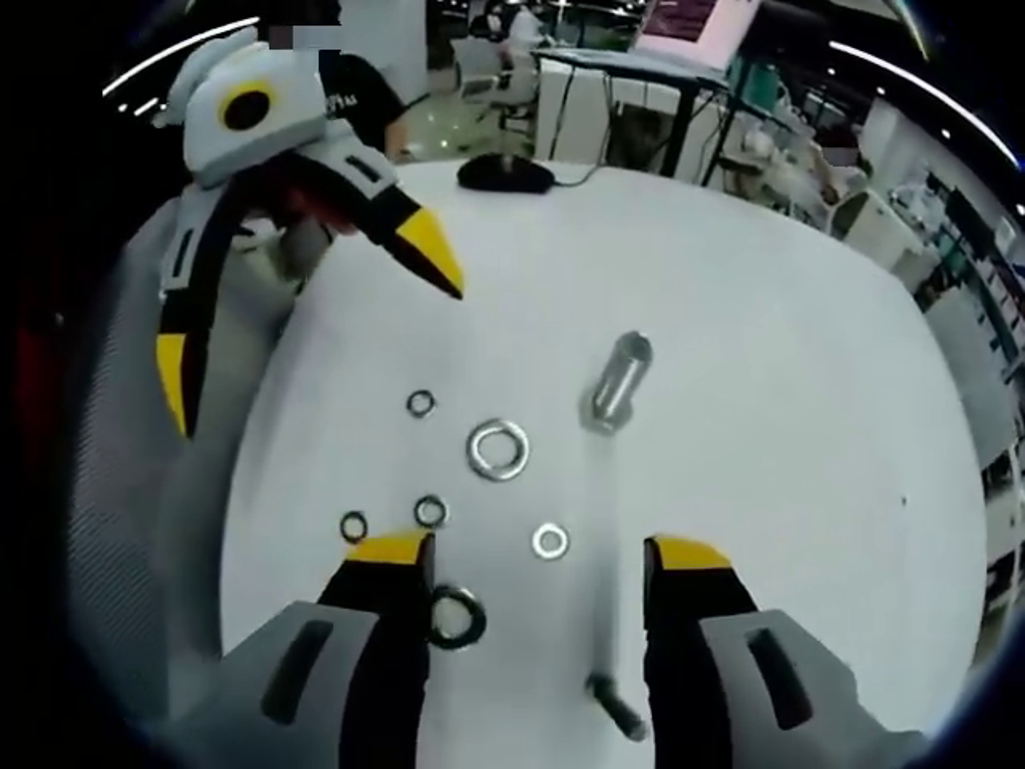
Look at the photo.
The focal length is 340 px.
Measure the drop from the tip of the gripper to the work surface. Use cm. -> about 4.2 cm
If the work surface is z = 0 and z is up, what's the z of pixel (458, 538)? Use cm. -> about 0.0 cm
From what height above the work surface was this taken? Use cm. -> about 18.1 cm
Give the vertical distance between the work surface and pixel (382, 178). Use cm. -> about 11.3 cm
